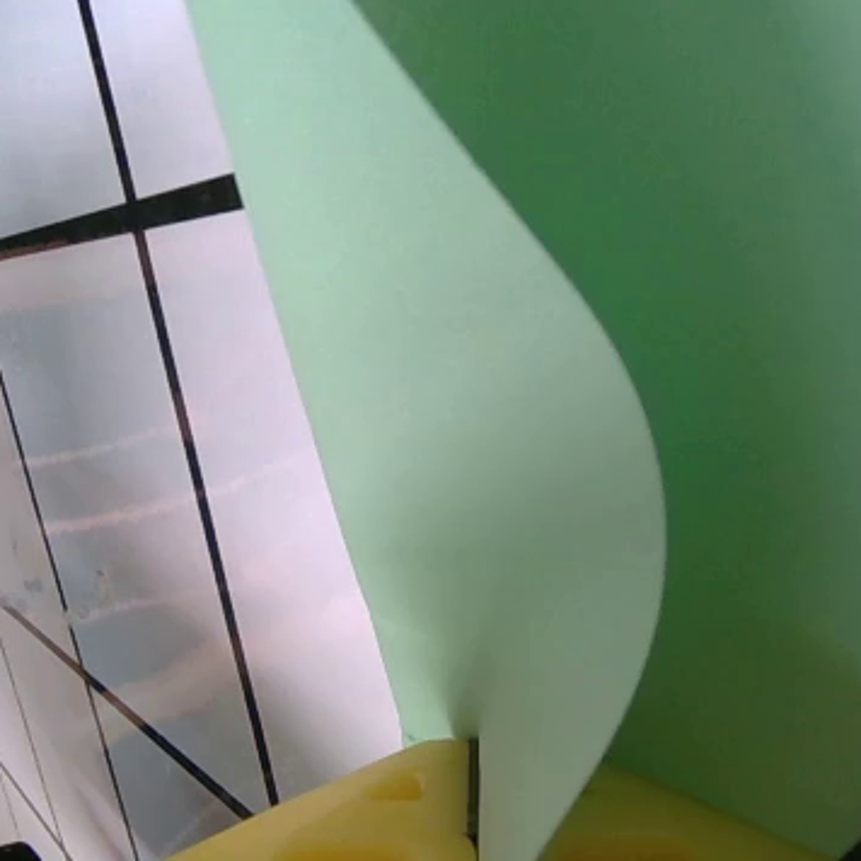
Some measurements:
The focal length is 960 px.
Report fingertip-to-green paper sheet at (854, 330) range. (Unit: m) Reply in plain English.
The distance from the fingertips to the green paper sheet at (854, 330) is 0.060 metres.
